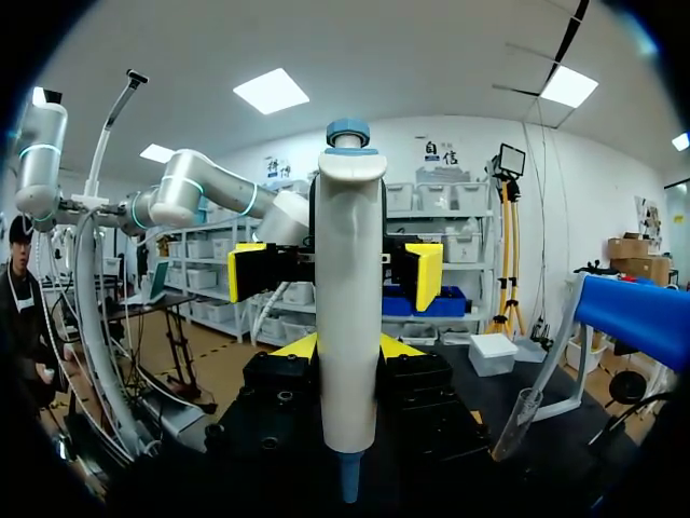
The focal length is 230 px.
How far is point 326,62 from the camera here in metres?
1.43

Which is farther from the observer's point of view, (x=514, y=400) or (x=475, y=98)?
(x=475, y=98)

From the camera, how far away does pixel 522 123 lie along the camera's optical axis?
184.2 centimetres

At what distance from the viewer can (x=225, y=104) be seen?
71.95 inches

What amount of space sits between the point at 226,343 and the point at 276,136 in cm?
273.1

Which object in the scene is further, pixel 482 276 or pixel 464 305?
pixel 482 276

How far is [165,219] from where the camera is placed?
1.311 ft

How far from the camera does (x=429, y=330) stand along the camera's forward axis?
2.02 metres

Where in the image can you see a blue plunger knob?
[348,128]

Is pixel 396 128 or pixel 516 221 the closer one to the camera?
pixel 516 221

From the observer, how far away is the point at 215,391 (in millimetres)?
1275

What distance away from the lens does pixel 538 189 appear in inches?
72.05

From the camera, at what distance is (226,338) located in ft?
7.71

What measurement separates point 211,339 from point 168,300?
138.7 cm

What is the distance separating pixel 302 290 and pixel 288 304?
205 mm

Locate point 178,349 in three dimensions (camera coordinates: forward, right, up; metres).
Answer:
(1.776, -1.854, -1.046)

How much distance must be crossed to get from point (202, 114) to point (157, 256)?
279.0 cm

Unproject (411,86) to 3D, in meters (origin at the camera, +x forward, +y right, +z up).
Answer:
(1.728, 0.600, 1.611)
